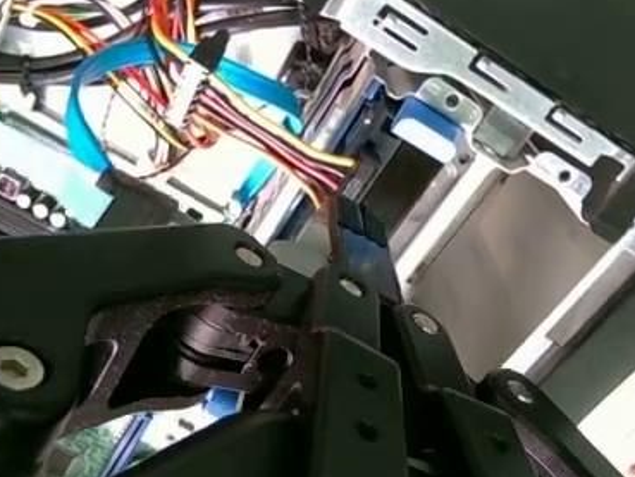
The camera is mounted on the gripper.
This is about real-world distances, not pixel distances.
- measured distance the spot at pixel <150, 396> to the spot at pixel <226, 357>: 14 millimeters
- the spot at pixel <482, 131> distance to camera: 184 millimeters
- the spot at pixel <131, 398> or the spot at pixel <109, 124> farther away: the spot at pixel <109, 124>
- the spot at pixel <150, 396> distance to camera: 104 millimeters
